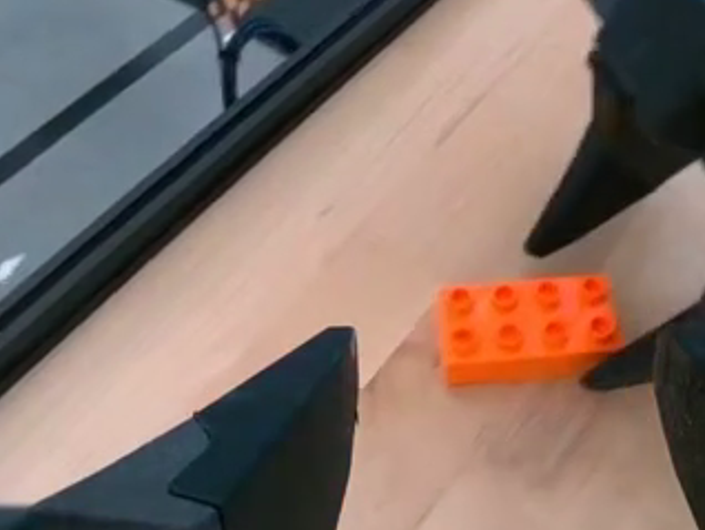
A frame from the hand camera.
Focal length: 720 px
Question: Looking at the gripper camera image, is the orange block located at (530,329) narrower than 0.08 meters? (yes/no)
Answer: Yes

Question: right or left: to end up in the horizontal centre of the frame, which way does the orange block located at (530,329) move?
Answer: Left

